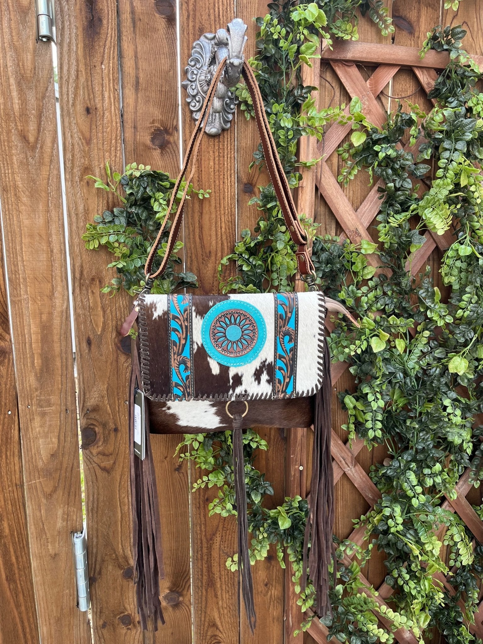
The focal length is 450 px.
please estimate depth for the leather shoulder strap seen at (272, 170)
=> Around 28.1 in.
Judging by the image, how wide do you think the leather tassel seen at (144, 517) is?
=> My estimate is 1.5 in.
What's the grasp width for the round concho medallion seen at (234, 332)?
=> Somewhere near 3.8 in.
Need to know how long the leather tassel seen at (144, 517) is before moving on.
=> About 17.5 in, I think.
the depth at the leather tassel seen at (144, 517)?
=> Looks like 27.0 in.
